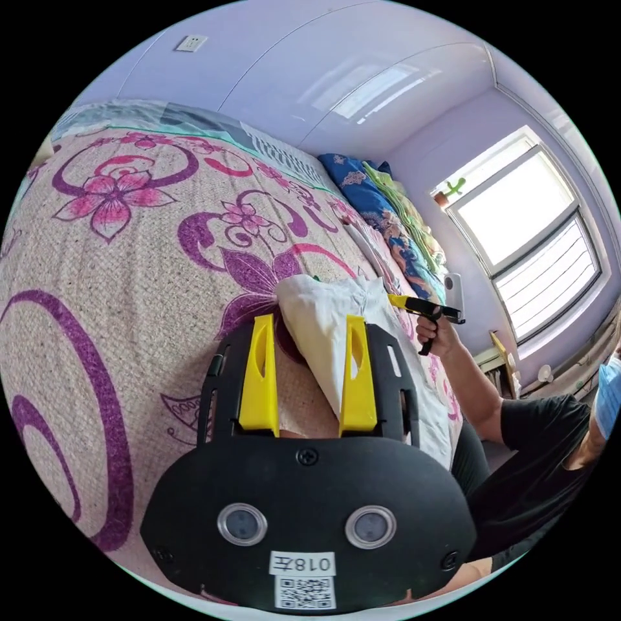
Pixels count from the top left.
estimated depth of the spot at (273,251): 29 cm.
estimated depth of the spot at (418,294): 99 cm.
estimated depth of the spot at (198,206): 22 cm.
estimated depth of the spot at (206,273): 19 cm.
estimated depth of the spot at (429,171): 132 cm.
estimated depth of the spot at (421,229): 117 cm.
